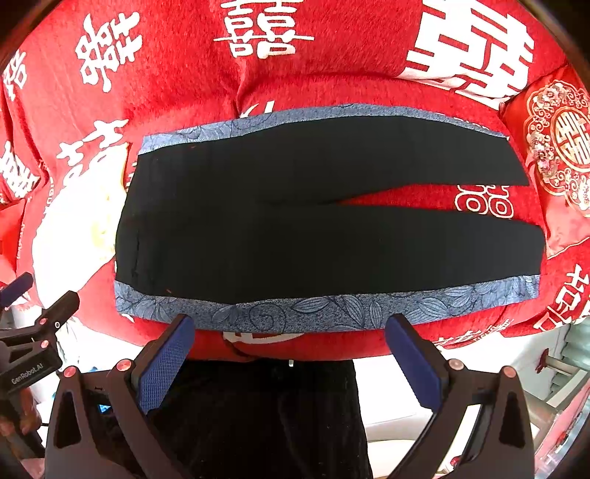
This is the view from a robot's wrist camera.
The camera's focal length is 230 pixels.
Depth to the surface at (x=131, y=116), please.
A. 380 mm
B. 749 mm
A
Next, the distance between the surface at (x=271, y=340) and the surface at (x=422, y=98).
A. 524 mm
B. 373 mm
A
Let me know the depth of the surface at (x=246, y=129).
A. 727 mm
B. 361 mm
B
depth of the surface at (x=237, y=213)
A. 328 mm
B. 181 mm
A
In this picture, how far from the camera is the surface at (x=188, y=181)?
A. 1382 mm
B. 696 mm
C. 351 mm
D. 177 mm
C
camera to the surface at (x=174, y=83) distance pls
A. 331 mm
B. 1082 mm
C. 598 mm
A
